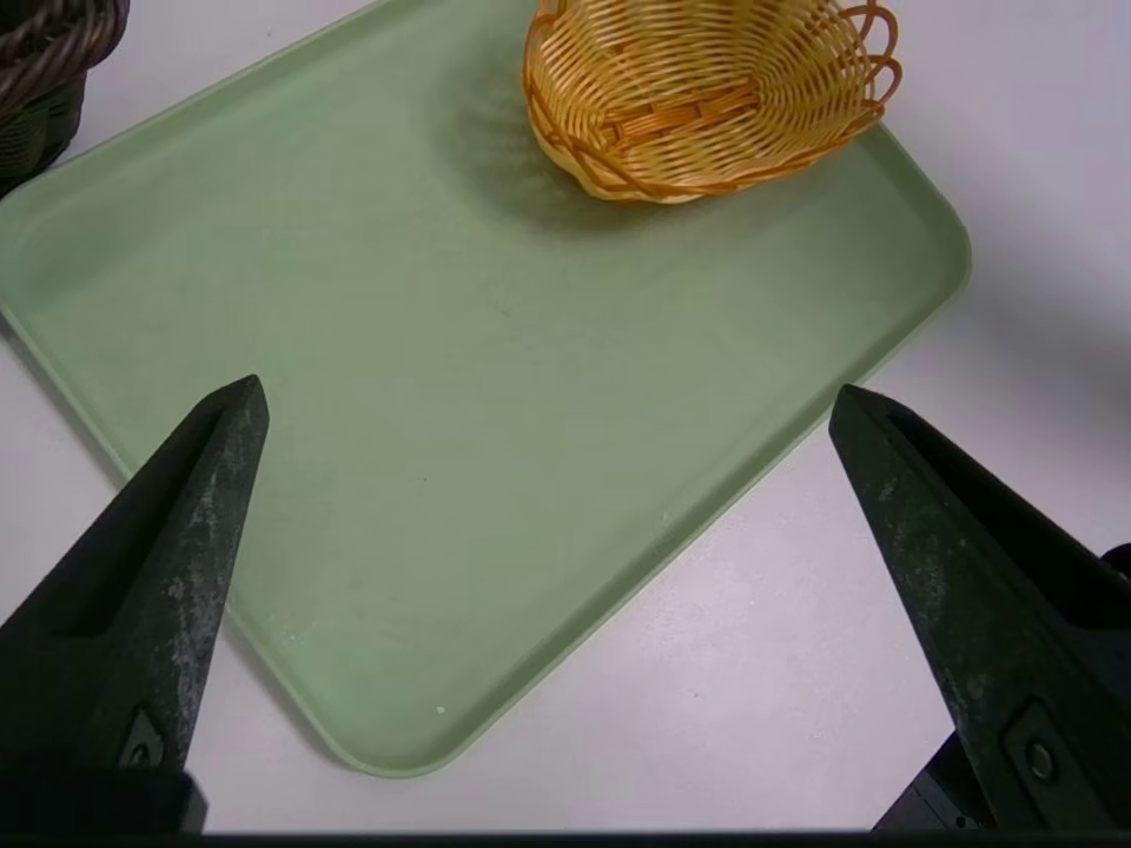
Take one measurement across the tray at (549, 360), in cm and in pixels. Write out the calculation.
Physical span: about 27.2 cm
Opposite edges: (301, 43), (688, 541)
Span in pixels = sqrt((688 - 301)^2 + (541 - 43)^2) = 631 px
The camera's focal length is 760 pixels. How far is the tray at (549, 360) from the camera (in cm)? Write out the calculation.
Distance = focal length * physical span / span in pixels = 760 * 27.2 / 631 = 32.8 cm
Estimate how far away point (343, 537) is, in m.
0.292
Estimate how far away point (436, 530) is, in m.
0.300
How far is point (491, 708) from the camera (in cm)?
28.7
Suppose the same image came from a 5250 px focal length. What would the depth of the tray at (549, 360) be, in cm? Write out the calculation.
Distance = focal length * physical span / span in pixels = 5250 * 27.2 / 631 = 226.3 cm
